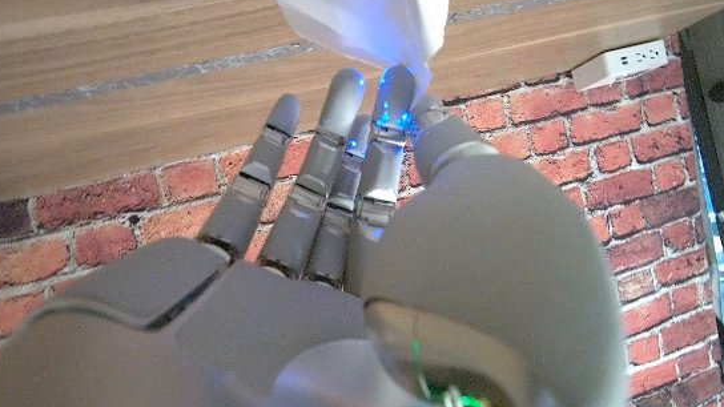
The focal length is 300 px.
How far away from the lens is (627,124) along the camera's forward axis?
27.33 inches

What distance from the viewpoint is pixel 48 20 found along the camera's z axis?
17.4 centimetres

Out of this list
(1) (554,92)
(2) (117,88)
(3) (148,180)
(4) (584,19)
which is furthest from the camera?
(1) (554,92)

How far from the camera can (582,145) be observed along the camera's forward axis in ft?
2.186

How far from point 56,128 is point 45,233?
0.937 feet

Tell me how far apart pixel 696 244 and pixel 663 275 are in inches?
4.54

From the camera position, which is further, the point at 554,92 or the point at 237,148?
the point at 554,92

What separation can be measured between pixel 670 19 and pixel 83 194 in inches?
39.22

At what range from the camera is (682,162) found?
0.719 metres

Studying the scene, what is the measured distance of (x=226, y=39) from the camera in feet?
0.786

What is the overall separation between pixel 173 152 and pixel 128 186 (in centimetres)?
11.7

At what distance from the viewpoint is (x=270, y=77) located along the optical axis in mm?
319

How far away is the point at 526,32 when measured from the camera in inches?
15.86

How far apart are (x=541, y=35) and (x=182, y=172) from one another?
0.584 m

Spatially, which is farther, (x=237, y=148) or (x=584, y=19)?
(x=237, y=148)

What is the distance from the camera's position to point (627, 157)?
27.12 inches

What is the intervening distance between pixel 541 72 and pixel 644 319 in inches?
22.05

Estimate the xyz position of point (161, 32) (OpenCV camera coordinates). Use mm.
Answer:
(-146, -115, 211)

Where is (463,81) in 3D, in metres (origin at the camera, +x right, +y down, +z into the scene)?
(0.173, -0.193, 0.523)

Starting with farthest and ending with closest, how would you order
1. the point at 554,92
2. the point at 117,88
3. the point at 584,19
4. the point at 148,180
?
1. the point at 554,92
2. the point at 148,180
3. the point at 584,19
4. the point at 117,88

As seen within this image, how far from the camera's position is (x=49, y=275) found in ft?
1.477

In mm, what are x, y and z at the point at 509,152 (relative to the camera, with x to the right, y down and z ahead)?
(300, -96, 626)

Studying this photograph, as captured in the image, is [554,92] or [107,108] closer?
[107,108]
